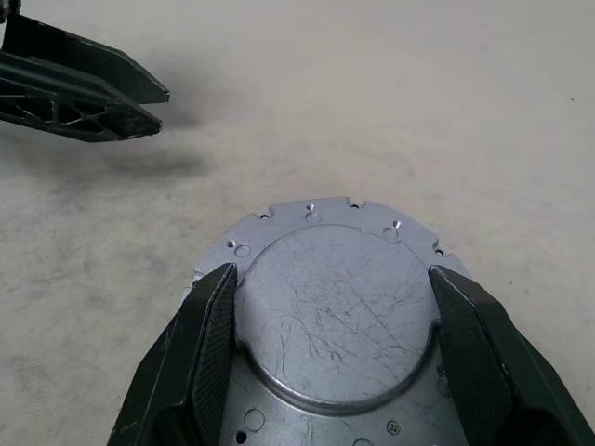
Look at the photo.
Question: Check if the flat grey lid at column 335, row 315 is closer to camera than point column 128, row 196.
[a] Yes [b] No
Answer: a

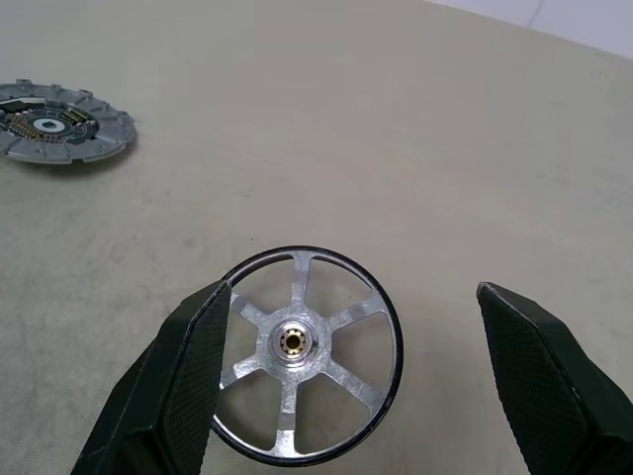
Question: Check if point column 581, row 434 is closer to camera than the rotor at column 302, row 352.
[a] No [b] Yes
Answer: b

